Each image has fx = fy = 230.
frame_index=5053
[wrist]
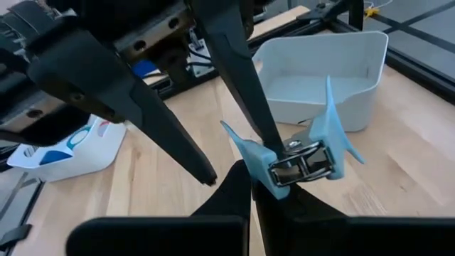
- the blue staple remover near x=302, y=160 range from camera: 3.1 in
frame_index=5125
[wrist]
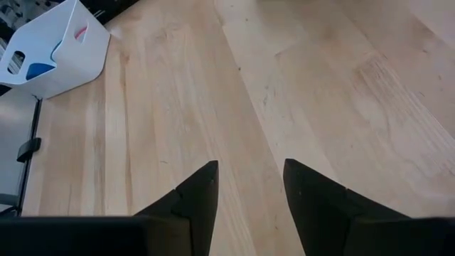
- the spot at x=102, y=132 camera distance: 14.5 in
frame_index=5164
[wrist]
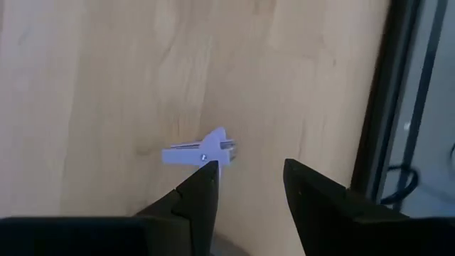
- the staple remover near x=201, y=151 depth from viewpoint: 6.2 in
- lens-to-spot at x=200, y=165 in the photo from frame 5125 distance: 10.6 in
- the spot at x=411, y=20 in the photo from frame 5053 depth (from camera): 70.5 in
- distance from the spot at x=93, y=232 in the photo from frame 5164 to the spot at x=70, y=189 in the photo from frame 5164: 6.8 in
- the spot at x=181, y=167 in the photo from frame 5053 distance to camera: 15.6 in
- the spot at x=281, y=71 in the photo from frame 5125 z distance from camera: 10.8 in
